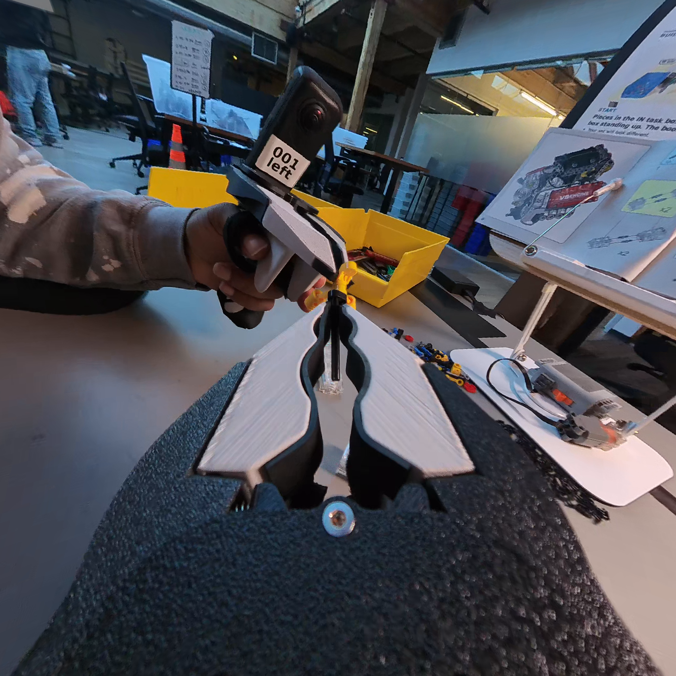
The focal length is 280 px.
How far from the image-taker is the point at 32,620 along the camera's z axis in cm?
12.4

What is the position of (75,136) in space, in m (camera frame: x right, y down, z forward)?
(-4.110, -3.166, 4.447)

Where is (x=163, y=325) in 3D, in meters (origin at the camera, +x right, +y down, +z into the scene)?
(-0.189, -0.014, 0.308)

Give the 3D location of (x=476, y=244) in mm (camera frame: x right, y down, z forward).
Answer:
(2318, -1562, 4757)

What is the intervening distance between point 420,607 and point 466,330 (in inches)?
19.95

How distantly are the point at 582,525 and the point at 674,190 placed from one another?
294 mm

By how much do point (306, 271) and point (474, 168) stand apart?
545.7 centimetres

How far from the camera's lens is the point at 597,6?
2.997 metres

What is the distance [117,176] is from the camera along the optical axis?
3202 mm

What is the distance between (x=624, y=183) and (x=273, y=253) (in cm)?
34.5

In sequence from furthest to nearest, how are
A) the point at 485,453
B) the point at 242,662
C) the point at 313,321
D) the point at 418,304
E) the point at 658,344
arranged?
the point at 658,344, the point at 418,304, the point at 313,321, the point at 485,453, the point at 242,662

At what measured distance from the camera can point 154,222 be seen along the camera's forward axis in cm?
25.3

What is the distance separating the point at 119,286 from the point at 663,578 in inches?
20.96

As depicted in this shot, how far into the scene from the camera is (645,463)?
31.0 centimetres

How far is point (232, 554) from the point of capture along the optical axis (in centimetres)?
4.7

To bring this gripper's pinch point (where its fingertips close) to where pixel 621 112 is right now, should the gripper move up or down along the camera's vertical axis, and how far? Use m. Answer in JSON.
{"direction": "up", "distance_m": 0.217}

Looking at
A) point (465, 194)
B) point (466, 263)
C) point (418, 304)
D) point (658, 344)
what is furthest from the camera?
point (465, 194)

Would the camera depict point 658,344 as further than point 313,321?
Yes

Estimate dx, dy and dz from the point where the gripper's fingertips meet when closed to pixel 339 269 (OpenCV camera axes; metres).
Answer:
(0.001, -0.024, 0.007)

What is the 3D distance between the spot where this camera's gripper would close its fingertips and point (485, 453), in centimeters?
10.1

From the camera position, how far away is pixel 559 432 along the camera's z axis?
0.313 m

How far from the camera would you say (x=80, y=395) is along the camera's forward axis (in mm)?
216

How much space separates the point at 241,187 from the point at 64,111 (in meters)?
6.997

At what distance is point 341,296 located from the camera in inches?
5.77

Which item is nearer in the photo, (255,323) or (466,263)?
(255,323)

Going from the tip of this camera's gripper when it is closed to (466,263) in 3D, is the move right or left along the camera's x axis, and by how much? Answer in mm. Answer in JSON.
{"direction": "right", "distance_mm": 1873}

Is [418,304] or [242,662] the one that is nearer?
[242,662]
